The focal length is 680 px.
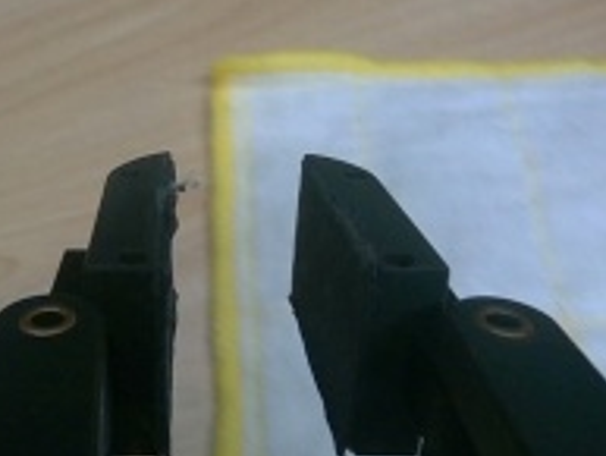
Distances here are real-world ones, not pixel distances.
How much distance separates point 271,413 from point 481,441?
0.12 meters

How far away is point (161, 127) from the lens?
217 millimetres

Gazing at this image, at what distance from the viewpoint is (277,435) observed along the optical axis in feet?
0.57

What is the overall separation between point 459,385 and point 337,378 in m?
0.02

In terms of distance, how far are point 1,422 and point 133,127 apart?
17.0cm

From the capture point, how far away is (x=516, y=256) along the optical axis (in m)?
0.20

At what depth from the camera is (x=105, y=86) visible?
224 mm

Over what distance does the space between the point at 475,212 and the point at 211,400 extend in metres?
0.09

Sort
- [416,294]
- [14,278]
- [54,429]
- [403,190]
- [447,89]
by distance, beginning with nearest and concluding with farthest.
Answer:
[54,429], [416,294], [14,278], [403,190], [447,89]

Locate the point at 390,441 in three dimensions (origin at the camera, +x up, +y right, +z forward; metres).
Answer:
(-0.026, 0.010, 0.087)

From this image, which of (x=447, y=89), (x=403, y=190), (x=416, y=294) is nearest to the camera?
(x=416, y=294)

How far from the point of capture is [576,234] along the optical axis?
209 millimetres

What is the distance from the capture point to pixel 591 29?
249mm

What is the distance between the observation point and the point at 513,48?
24.3 centimetres

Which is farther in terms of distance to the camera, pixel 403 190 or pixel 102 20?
pixel 102 20

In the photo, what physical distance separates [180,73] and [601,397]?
0.615 feet

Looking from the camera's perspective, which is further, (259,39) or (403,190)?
(259,39)

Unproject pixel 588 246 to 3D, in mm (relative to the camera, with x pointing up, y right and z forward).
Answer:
(-5, 77, 207)

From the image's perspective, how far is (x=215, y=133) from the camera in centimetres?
21.7

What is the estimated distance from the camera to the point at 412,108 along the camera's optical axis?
0.746 feet

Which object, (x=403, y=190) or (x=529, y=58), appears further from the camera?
(x=529, y=58)

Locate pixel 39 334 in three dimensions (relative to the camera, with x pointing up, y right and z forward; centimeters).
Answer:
(-1.1, -2.8, 6.8)

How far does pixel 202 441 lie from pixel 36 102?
125mm
